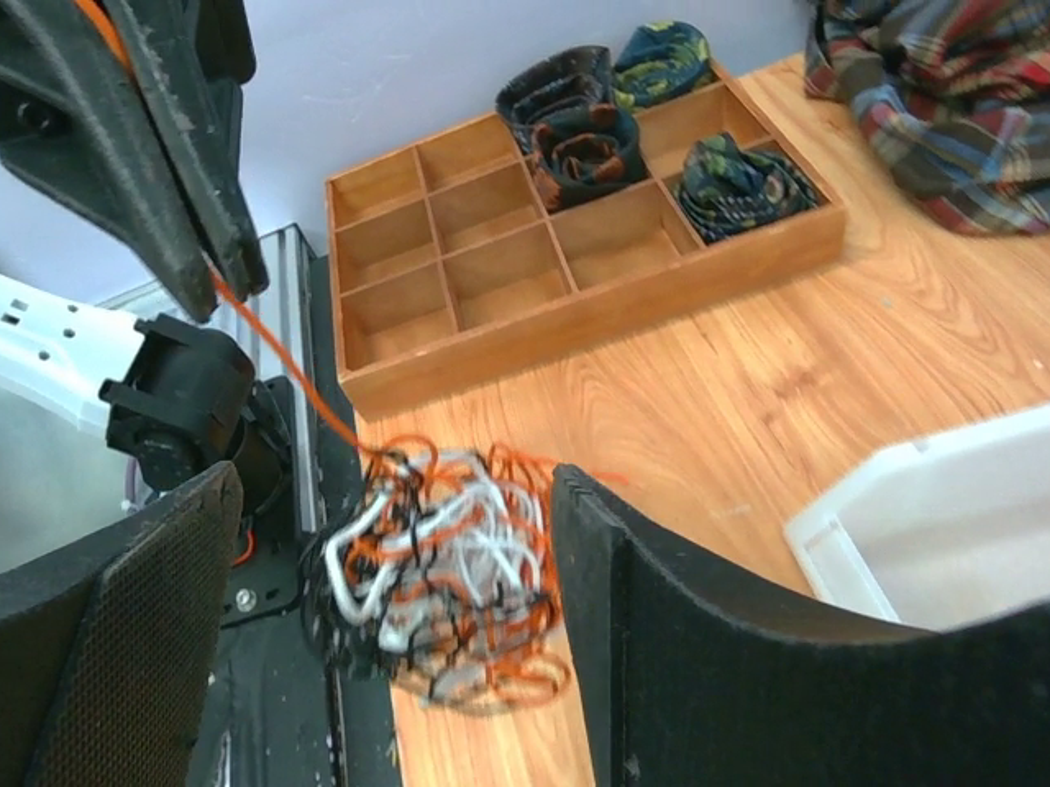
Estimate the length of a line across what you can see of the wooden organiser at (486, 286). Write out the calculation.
Physical span ≈ 34.0 cm
Edges: (336, 298), (792, 147)
Span in pixels = √((792 - 336)² + (298 - 147)²) = 480 px
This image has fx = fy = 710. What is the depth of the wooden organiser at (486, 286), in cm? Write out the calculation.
Distance from the camera = focal length · physical span / span in pixels = 710 · 34.0 / 480 = 50.3 cm
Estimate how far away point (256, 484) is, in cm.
47.3
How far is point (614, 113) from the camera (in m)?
0.536
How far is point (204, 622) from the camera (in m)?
0.122
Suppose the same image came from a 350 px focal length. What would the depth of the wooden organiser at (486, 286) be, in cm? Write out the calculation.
Distance from the camera = focal length · physical span / span in pixels = 350 · 34.0 / 480 = 24.8 cm
